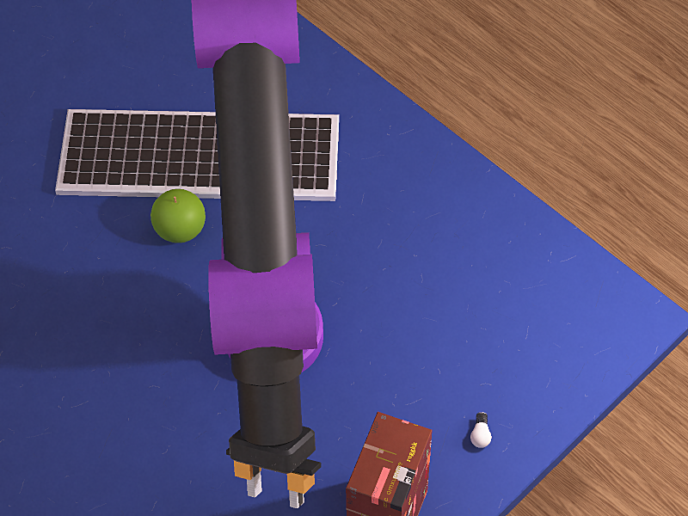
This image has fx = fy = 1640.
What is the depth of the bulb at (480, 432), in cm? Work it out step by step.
Actual size ≈ 4.3 cm
Opposite edges: (480, 412), (480, 447)
Size in pixels = 447 − 412 = 35 px
Depth = focal length × actual size ÷ size in pixels = 1640 × 4.3 ÷ 35 = 201.5 cm
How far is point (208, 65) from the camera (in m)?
1.583
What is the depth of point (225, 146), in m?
1.566
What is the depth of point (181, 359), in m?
1.979
